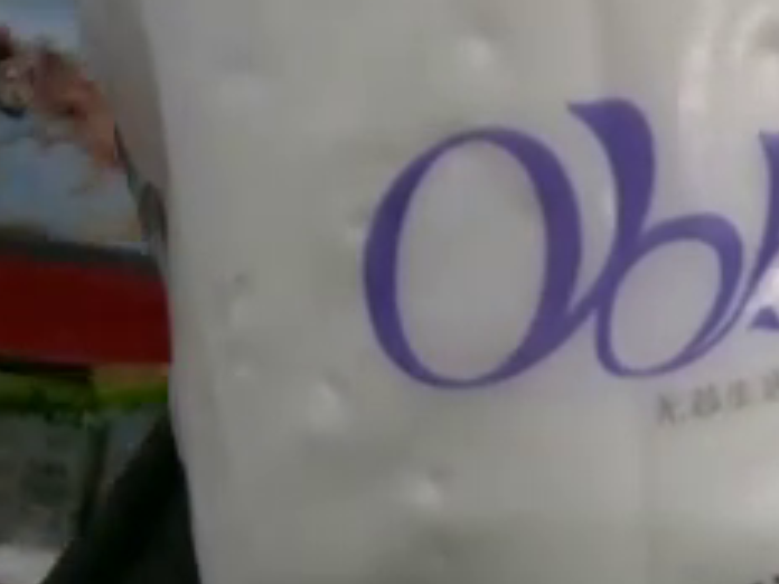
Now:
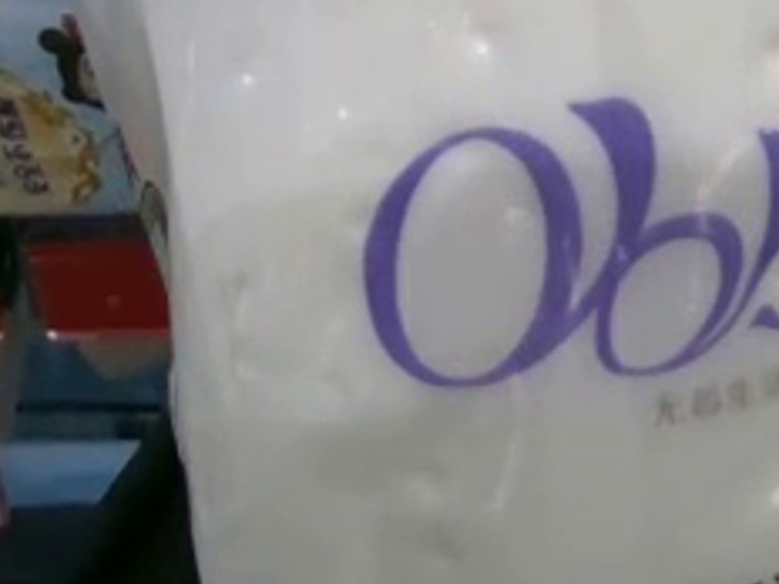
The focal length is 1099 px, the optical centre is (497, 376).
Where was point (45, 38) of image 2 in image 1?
out of view
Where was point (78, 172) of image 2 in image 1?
out of view
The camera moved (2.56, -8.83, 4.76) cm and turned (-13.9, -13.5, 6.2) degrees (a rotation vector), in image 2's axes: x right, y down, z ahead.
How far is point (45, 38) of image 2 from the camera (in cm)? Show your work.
In image 1: out of view, so can't triangulate
Depth by eye: about 30.8 cm
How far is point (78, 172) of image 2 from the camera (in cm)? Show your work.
In image 1: out of view, so can't triangulate
Depth by eye: about 35.2 cm
